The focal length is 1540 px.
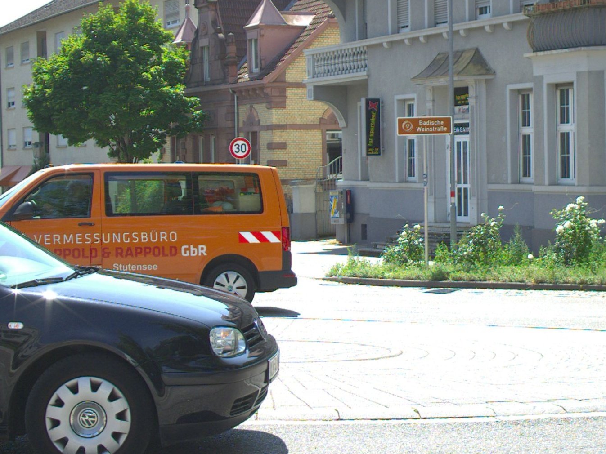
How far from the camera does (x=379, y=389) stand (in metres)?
11.1

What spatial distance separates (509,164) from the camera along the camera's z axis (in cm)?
3719

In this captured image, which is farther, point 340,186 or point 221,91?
point 221,91

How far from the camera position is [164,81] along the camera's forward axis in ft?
179

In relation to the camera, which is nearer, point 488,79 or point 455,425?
point 455,425

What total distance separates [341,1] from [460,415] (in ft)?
125

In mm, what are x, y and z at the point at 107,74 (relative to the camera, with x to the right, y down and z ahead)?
(-7002, -5413, 55072)

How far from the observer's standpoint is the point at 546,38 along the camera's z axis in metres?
34.5

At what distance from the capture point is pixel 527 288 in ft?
81.3

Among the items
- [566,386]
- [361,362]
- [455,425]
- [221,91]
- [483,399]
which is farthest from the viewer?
[221,91]

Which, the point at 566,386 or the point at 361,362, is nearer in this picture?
the point at 566,386

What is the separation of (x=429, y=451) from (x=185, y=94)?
153 ft

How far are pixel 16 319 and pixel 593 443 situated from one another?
3.37 metres

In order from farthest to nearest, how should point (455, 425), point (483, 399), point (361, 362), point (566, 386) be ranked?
point (361, 362), point (566, 386), point (483, 399), point (455, 425)

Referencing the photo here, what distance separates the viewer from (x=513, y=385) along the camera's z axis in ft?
37.5

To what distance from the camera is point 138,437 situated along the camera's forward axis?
7504 millimetres

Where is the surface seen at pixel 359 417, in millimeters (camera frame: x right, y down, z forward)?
(342, 1150, 9372)

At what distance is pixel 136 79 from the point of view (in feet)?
179

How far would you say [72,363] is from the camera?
307 inches

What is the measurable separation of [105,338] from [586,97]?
27038mm

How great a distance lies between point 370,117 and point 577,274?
22065 mm

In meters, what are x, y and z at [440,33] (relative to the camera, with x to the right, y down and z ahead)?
(3.53, -4.96, 39.63)

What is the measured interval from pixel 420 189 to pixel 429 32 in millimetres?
4219
